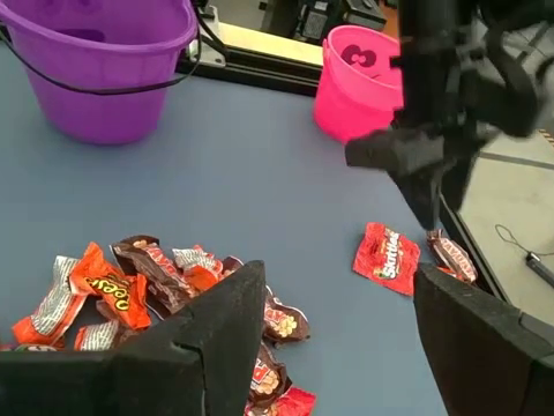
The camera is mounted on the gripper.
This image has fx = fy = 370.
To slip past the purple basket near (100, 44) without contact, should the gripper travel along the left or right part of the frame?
Right

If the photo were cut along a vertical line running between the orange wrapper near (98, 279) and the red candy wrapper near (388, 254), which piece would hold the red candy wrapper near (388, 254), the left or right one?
Right

